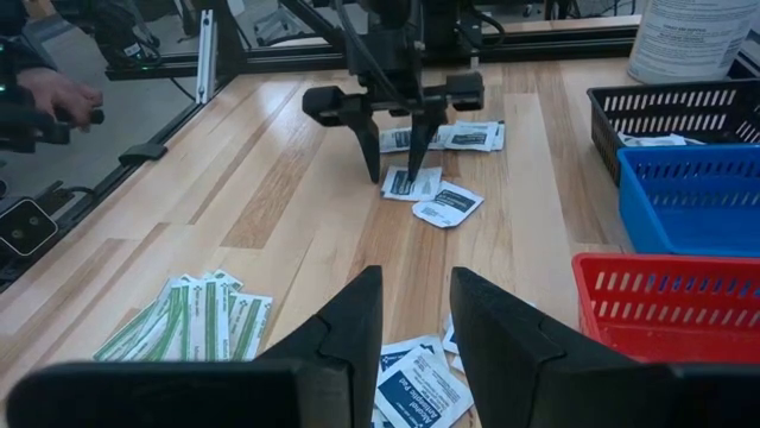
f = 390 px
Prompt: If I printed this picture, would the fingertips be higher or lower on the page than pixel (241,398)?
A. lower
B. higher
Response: B.

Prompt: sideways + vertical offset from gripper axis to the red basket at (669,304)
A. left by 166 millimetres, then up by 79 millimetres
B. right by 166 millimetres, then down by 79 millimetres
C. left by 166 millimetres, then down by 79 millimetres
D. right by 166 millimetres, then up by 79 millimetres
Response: B.

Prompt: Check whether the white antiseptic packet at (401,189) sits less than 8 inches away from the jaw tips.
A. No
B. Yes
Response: A.

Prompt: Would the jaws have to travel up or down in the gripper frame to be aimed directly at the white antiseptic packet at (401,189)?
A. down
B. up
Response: A.

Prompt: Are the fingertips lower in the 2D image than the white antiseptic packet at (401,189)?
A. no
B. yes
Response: B.

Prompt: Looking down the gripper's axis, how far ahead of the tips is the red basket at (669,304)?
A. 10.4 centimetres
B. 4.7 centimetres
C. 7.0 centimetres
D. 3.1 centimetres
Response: A.

